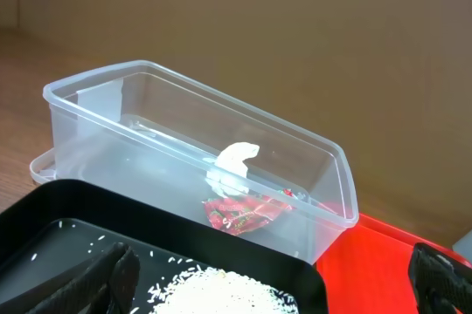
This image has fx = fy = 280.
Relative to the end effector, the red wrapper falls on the left.
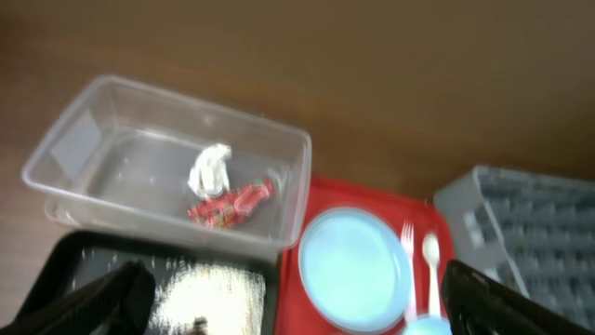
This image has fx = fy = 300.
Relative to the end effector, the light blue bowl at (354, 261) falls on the right.
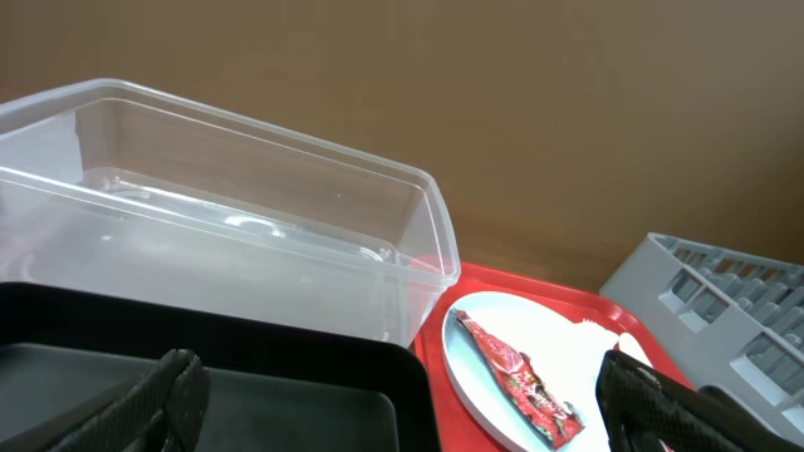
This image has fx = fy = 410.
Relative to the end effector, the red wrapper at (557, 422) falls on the right.
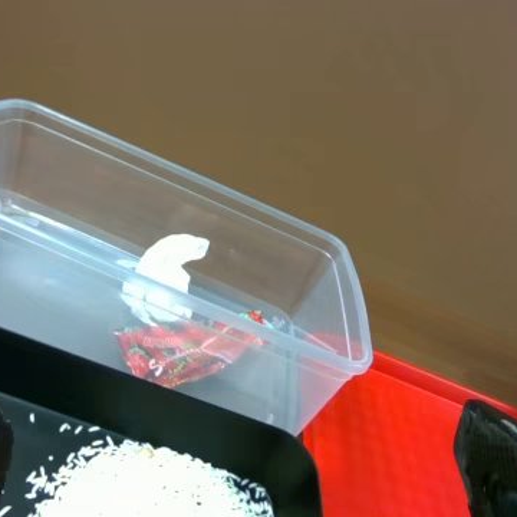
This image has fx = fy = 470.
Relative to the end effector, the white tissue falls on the left.
